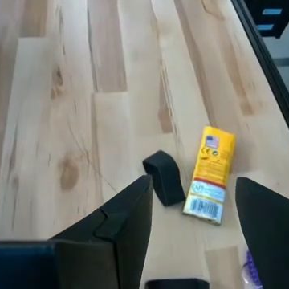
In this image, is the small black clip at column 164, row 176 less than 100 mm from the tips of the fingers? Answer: No
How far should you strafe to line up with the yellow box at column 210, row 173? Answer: My estimate is 28 mm right.
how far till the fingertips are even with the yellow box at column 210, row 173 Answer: The yellow box at column 210, row 173: 131 mm.
